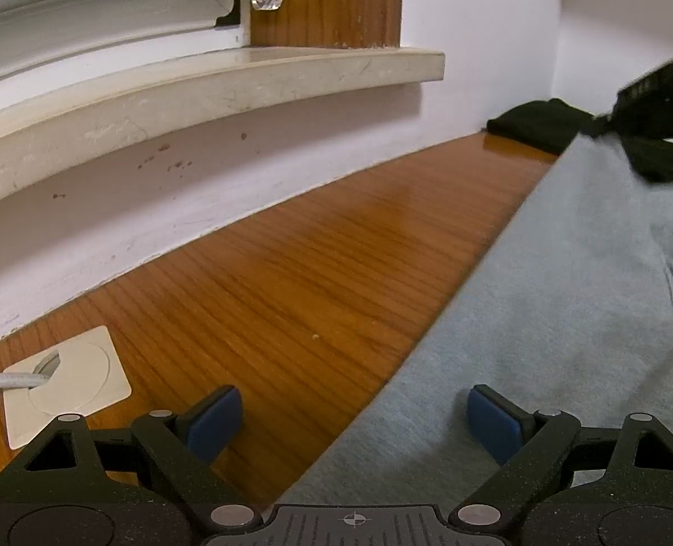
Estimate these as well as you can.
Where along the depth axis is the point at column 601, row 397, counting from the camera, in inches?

5.7 inches

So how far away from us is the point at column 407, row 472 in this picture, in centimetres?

12.3 centimetres

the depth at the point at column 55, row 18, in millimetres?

198 millimetres

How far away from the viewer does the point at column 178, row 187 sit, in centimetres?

24.8 centimetres

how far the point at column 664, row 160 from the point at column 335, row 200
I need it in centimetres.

50.5 centimetres

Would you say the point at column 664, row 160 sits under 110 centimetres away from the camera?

Yes

